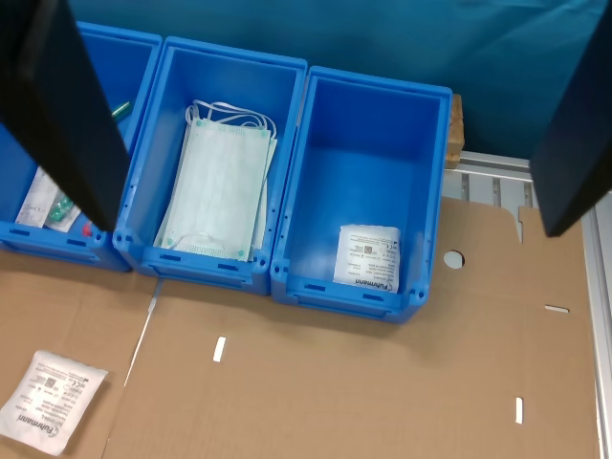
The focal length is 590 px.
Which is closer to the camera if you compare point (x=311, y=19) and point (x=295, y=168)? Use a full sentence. Between point (x=311, y=19) and point (x=295, y=168), the one closer to the camera is point (x=295, y=168).
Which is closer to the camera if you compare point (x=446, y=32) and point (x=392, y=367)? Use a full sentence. Between point (x=446, y=32) and point (x=392, y=367), the one closer to the camera is point (x=392, y=367).
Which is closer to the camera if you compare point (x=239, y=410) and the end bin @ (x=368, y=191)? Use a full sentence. Between point (x=239, y=410) and the end bin @ (x=368, y=191), the one closer to the camera is point (x=239, y=410).
